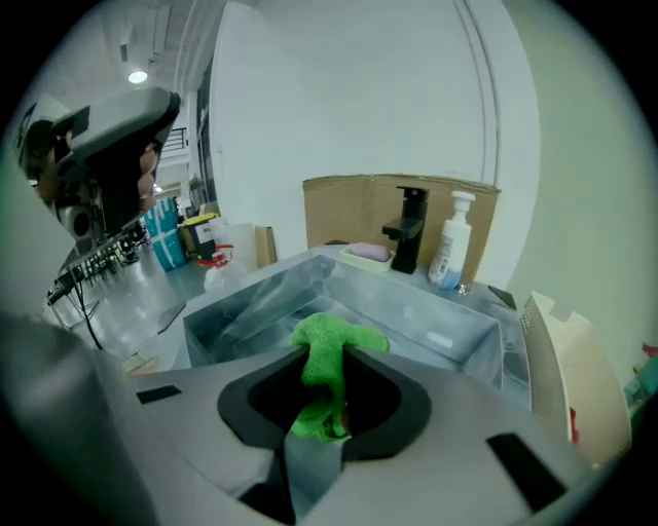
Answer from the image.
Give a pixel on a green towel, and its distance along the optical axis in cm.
(327, 345), 9.7 cm
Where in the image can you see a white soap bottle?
(452, 237)
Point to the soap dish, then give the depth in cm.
(367, 253), 34.8 cm
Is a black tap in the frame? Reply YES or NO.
YES
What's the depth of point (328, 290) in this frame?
44.9 cm
